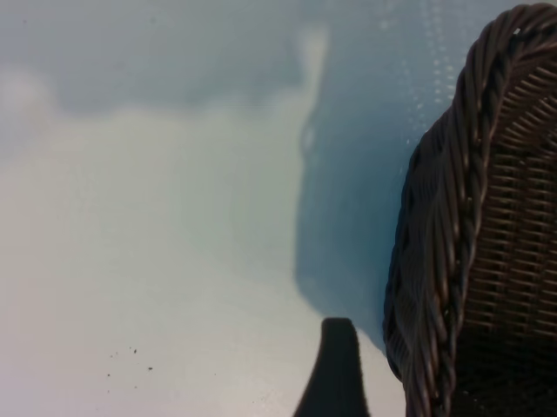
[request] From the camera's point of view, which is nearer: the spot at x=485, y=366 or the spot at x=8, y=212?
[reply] the spot at x=8, y=212
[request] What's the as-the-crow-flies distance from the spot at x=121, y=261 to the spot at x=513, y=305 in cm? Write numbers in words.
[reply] twenty-five centimetres
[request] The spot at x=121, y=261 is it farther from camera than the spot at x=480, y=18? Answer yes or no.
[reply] no
